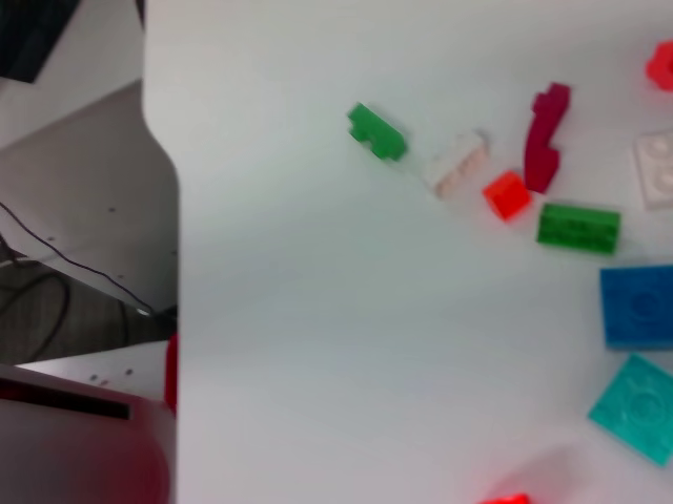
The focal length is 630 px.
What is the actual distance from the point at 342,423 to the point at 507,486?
72 millimetres

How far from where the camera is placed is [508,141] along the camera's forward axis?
0.987 feet

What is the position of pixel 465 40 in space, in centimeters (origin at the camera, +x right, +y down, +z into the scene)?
(6.2, -11.0, 32.6)

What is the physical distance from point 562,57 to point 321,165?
12.7 centimetres

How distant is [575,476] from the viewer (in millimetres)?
246

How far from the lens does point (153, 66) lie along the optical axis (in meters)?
0.385

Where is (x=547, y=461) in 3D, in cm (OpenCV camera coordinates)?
(8.0, 8.0, 25.1)

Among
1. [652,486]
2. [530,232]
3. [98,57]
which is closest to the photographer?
[652,486]

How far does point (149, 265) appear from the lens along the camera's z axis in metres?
0.983

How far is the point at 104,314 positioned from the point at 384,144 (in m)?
1.084

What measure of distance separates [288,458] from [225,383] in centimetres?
4.8

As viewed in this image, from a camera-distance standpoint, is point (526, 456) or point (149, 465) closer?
point (526, 456)

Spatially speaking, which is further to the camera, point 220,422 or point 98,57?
point 98,57

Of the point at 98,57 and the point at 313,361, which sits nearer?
the point at 313,361

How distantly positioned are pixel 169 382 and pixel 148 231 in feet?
0.729

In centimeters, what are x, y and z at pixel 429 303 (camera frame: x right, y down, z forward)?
(3.9, 2.1, 28.6)

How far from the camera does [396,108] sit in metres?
0.325

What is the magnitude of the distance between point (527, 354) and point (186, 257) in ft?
0.578

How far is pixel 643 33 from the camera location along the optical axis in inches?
11.76

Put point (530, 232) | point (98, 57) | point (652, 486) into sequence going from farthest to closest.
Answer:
point (98, 57)
point (530, 232)
point (652, 486)

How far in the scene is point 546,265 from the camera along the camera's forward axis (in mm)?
276

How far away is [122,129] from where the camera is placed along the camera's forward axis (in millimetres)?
700

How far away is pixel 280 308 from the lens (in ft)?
1.007
